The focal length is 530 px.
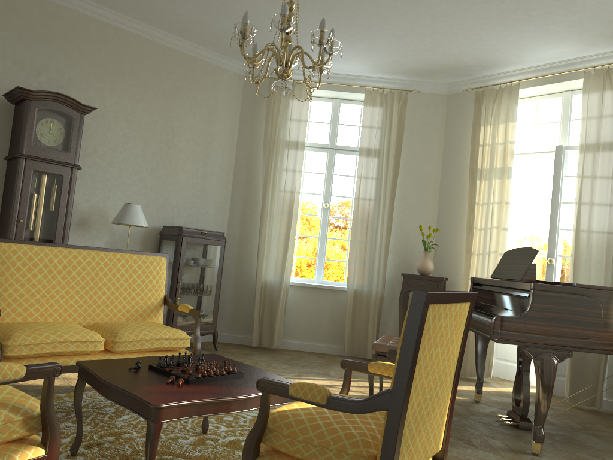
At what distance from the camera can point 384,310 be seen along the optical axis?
679cm

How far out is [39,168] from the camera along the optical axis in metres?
4.87

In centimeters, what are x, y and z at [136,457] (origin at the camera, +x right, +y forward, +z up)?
(-91, 285, -122)

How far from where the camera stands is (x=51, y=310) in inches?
142

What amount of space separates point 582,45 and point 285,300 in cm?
432

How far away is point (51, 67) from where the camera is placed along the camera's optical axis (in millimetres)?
5389

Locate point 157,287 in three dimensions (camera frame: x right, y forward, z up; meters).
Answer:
(-1.17, 4.16, -0.45)

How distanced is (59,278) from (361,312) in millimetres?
3897

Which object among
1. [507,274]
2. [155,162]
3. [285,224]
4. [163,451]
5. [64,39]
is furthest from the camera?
[285,224]

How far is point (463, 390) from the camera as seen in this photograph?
542cm

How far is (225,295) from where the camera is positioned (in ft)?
22.5

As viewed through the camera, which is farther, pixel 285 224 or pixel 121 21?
pixel 285 224

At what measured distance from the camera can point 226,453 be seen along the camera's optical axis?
3039mm

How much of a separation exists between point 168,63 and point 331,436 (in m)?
5.44

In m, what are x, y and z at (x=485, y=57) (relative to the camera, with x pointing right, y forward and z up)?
(1.99, 5.91, 1.92)

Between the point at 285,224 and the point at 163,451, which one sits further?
the point at 285,224

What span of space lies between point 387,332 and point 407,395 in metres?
5.17

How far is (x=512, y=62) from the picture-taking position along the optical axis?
5.97 m

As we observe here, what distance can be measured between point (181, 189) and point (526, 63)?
4245 millimetres

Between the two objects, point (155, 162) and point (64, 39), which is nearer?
point (64, 39)

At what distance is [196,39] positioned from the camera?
6239 millimetres

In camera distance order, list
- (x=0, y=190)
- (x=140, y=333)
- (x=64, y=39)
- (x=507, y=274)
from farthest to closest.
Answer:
1. (x=64, y=39)
2. (x=0, y=190)
3. (x=507, y=274)
4. (x=140, y=333)

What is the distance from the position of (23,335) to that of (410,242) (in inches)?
190
